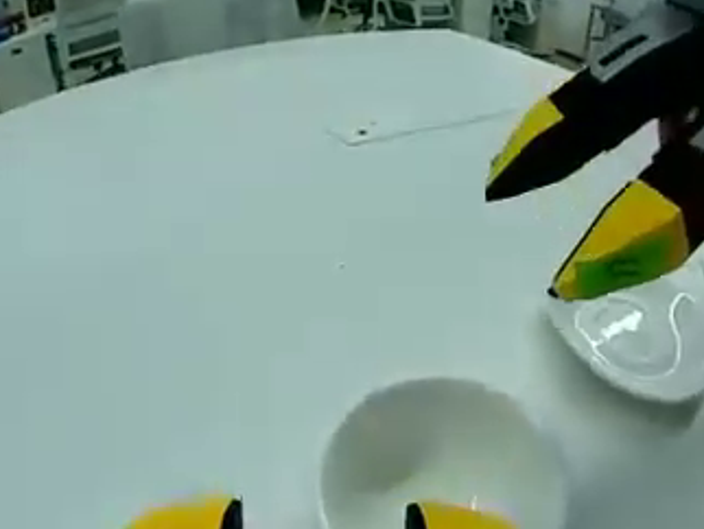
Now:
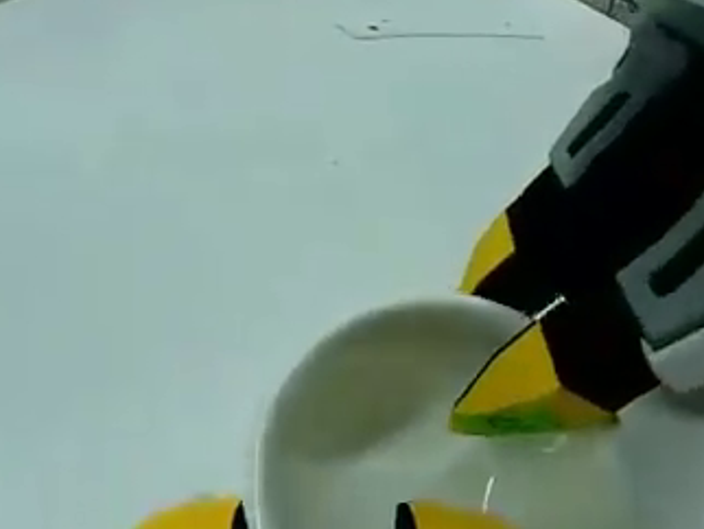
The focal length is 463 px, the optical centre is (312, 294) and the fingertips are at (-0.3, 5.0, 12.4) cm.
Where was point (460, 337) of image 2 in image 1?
[458, 405]
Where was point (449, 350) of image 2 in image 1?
[451, 415]
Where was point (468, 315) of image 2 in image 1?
[464, 386]
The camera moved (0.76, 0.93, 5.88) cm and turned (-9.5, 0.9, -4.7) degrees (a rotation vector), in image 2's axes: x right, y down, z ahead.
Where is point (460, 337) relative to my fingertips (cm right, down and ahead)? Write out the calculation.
Match in image 1: (458, 405)
Lens distortion: too large to triangulate
Depth by eye ≈ 13.4 cm
Right of the camera ≈ 4.5 cm
Down from the camera ≈ 1.3 cm
From the fingertips = (right, down, depth) - fingertips = (4.5, 1.3, 13.4) - (-0.3, 5.0, 12.4) = (4.8, -3.7, 1.0) cm
Would closing now pinch that exact spot? no
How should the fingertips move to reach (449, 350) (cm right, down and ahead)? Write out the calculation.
Match in image 1: (451, 415)
Lens distortion: too large to triangulate
Depth by eye ≈ 13.7 cm
Right of the camera ≈ 4.2 cm
Down from the camera ≈ 1.7 cm
From the fingertips = (right, down, depth) - fingertips = (4.2, 1.7, 13.7) - (-0.3, 5.0, 12.4) = (4.5, -3.3, 1.3) cm
Would closing now pinch that exact spot? no
